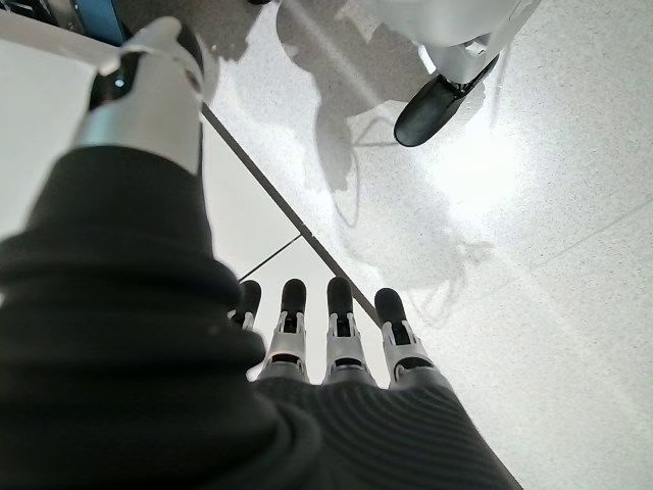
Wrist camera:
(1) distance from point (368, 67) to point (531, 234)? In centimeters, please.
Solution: roughly 37.2 cm
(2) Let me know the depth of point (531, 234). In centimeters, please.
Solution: 51.8 cm, roughly.
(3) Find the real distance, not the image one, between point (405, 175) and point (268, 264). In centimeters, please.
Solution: I'd say 28.8 cm.
